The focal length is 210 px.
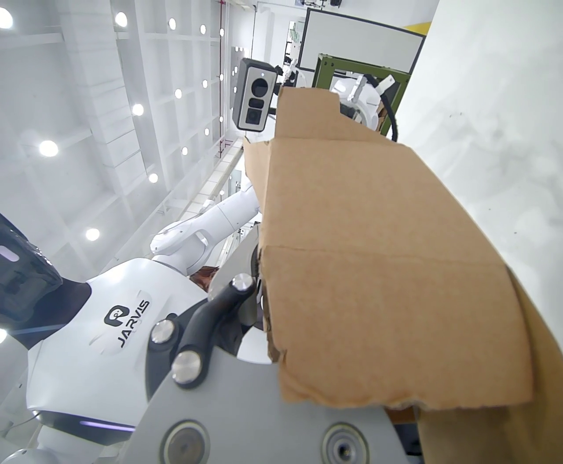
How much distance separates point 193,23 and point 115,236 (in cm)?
578.8

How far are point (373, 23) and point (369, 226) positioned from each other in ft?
5.634

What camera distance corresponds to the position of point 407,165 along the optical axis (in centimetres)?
9.9

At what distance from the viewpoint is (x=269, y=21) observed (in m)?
5.516

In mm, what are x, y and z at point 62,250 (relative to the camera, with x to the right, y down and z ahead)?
(-3770, 534, 3512)

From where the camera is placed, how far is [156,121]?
4.916 m

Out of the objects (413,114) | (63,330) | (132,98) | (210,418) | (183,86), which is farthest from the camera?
(183,86)

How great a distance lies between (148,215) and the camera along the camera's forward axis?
17.222 feet

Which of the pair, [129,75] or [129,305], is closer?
[129,305]

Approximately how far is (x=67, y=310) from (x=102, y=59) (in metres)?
5.283

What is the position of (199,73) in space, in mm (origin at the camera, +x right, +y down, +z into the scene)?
(-2151, -4271, 5871)

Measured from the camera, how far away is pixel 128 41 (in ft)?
12.624

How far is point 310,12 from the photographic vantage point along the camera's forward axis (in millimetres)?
1238

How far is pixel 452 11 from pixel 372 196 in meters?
0.491

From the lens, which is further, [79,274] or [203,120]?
[203,120]

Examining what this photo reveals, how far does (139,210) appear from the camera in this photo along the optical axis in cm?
498.3

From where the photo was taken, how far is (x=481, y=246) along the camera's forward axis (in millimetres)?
64
